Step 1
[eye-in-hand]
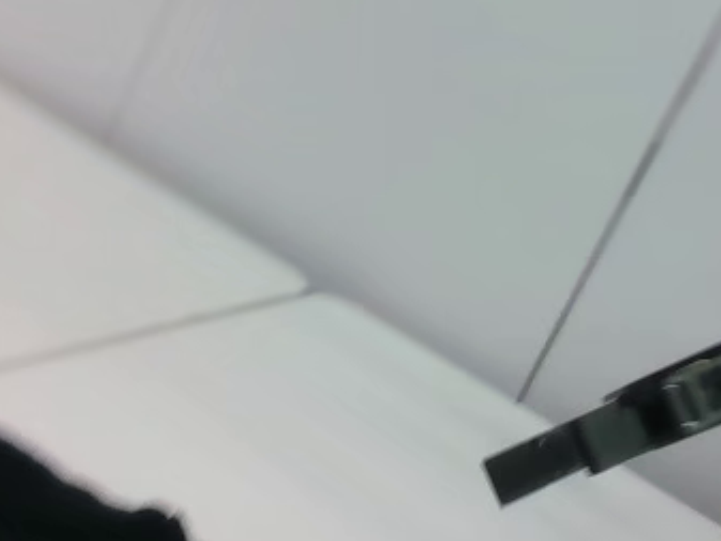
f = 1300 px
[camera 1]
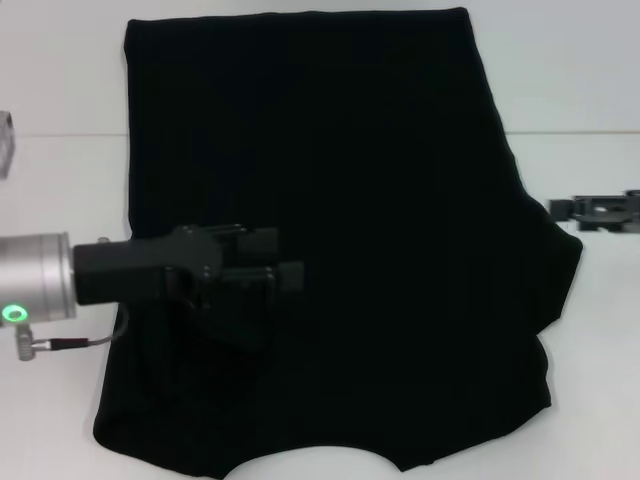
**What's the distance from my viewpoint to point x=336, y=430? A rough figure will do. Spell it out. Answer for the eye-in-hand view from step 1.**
seven hundred nineteen millimetres

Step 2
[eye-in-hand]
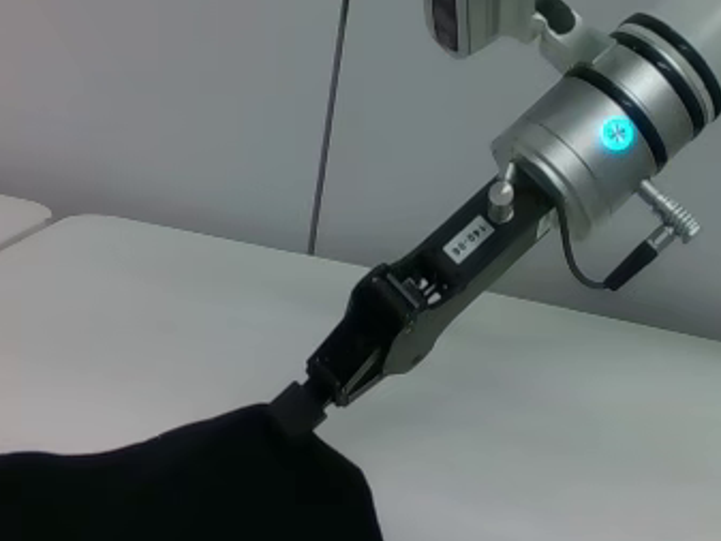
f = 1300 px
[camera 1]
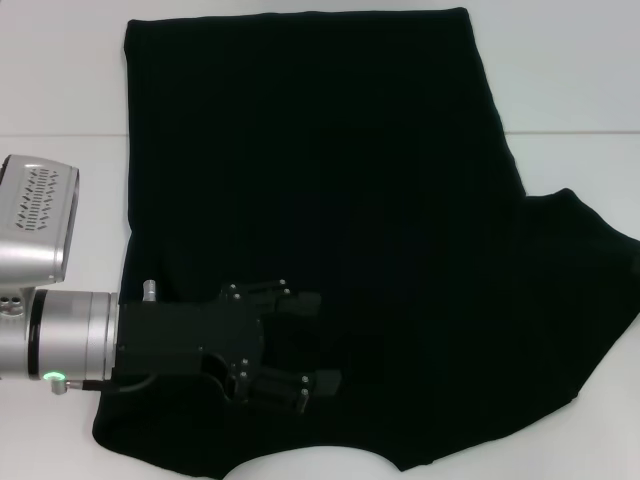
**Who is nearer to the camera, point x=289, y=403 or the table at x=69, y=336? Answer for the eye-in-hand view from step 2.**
point x=289, y=403

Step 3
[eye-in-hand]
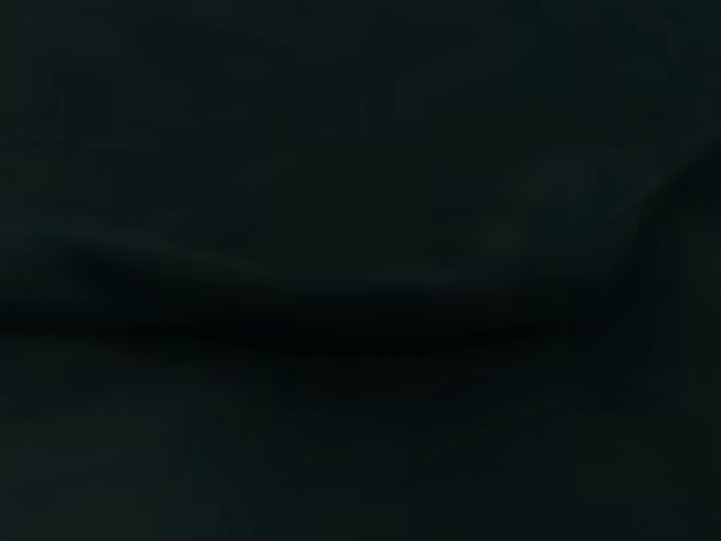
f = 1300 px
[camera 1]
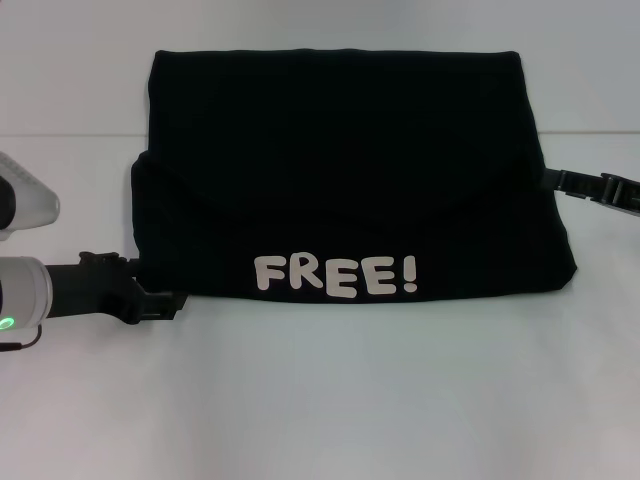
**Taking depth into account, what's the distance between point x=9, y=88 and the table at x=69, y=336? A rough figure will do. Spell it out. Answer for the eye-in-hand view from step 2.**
two hundred eighty-seven millimetres

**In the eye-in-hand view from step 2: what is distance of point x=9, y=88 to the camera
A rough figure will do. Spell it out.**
nine hundred three millimetres

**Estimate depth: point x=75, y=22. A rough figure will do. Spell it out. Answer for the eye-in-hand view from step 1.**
one thousand sixteen millimetres

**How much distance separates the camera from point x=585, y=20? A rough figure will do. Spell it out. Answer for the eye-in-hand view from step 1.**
eight hundred eighty-six millimetres

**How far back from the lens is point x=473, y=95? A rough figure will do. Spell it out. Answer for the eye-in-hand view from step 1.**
nine hundred nineteen millimetres

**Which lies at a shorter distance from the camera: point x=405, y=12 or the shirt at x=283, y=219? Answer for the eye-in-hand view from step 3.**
the shirt at x=283, y=219

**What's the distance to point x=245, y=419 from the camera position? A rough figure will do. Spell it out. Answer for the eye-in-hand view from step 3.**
two hundred sixty-nine millimetres

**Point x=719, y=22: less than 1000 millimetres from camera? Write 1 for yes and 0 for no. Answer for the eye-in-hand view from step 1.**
1

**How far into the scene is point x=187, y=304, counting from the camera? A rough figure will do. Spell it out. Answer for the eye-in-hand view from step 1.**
seven hundred ninety-two millimetres

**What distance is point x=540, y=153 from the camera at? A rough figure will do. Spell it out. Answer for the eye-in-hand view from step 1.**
nine hundred eight millimetres

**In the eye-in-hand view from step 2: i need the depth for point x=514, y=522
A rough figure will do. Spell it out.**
five hundred fifty-eight millimetres

